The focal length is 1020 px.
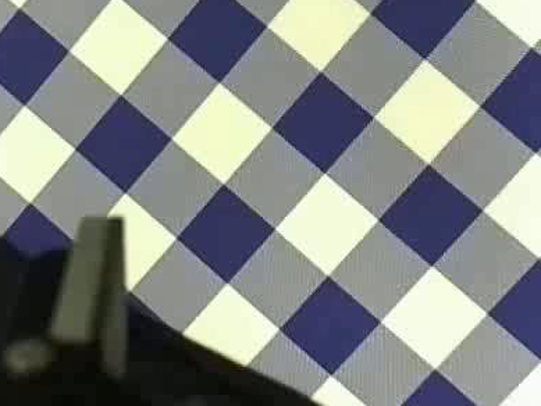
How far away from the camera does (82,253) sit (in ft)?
0.463

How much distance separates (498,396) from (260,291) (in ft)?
0.483

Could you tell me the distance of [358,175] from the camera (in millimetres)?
590

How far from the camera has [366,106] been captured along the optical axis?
1.920ft

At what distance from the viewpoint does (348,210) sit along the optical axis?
59.3 cm

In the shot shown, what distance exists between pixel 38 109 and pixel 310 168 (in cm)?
16.6

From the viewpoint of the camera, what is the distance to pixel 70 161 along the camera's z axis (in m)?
0.603

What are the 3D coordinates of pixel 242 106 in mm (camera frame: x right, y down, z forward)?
(-17, -56, 591)

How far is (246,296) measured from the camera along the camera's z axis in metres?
0.603

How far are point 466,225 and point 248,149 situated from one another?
13.1cm

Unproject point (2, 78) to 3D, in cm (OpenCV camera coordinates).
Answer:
(-16.1, -7.5, 60.1)

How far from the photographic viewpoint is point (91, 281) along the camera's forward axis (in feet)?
0.438

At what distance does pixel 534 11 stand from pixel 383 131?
10.6cm

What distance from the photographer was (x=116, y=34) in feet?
1.943

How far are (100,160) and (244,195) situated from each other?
3.46 inches

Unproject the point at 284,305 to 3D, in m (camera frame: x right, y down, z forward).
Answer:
(0.007, 0.059, 0.602)

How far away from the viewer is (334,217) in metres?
0.594

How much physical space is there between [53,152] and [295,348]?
0.605 ft
